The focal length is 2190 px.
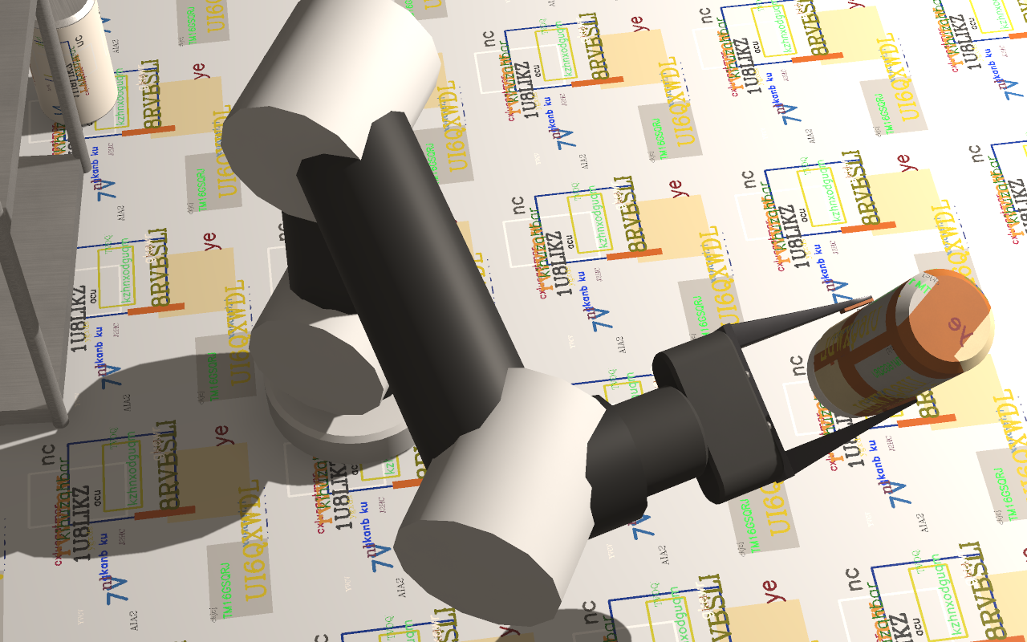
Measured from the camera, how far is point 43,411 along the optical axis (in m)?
1.640

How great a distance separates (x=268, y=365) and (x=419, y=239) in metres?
0.287

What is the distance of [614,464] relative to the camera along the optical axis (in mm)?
1276

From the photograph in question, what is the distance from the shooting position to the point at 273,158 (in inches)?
54.16

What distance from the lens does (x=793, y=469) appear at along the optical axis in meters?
1.342

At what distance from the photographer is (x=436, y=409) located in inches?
50.56

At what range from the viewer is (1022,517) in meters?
1.587

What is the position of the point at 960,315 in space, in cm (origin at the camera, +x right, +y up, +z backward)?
(27.0, 0.3, -131.9)

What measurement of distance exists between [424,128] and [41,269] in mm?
337

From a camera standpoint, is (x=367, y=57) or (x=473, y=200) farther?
(x=473, y=200)

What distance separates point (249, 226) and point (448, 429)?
53.6 cm

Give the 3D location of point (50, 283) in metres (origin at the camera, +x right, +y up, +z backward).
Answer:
(-0.363, 0.029, -1.710)

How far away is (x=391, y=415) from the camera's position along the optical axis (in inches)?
63.31

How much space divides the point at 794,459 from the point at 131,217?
0.668m

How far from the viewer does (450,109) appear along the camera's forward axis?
6.033 feet

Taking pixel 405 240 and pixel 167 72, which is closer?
pixel 405 240
